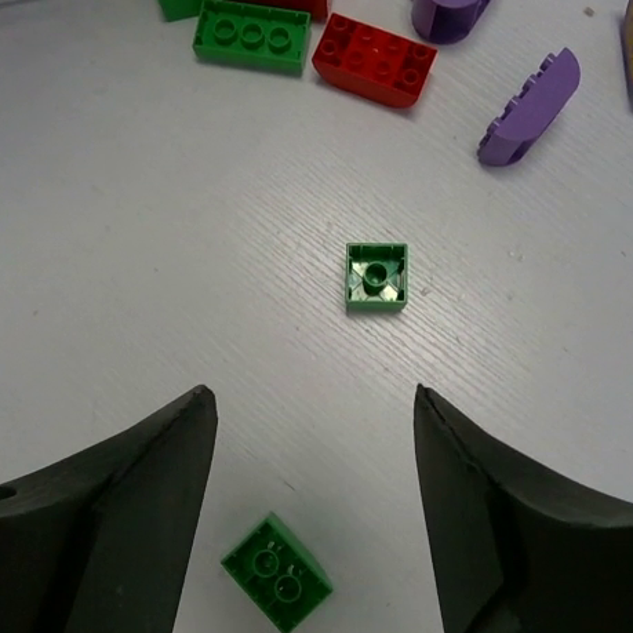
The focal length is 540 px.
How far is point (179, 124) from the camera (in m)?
0.314
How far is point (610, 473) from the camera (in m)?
0.286
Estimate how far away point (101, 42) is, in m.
0.321
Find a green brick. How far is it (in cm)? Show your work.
Position in the image: (270, 564)
Edge pixels: (247, 538), (311, 610)
Size in the image = sqrt((311 - 247)^2 + (610 - 538)^2) = 96 px
Real size ≈ 4.6 cm
Distance from the camera = focal length * real size / size in the image = 540 * 4.6 / 96 = 25.9 cm
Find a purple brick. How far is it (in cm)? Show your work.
Position in the image: (531, 111)
Edge pixels: (513, 96), (548, 125)
Size in the image = sqrt((548 - 513)^2 + (125 - 96)^2) = 45 px
Real size ≈ 2.4 cm
Distance from the camera = focal length * real size / size in the image = 540 * 2.4 / 45 = 28.8 cm
